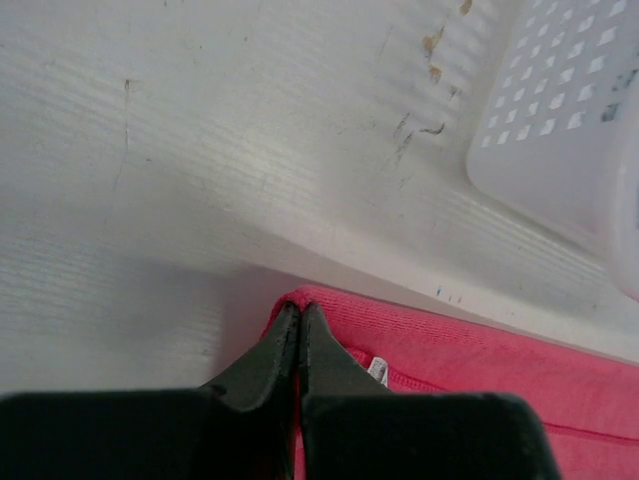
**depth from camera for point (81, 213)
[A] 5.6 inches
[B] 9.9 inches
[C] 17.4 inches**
A

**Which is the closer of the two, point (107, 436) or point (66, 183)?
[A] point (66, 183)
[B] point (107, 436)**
B

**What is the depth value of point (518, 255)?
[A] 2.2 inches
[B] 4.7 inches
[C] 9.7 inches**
C

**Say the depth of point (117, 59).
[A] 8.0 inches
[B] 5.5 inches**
B

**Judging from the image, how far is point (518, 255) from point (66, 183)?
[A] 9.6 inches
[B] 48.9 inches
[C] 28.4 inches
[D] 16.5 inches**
A

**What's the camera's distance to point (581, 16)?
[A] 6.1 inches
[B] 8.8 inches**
A

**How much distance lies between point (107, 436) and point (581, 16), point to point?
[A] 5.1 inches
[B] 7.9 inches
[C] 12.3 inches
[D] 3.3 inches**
B

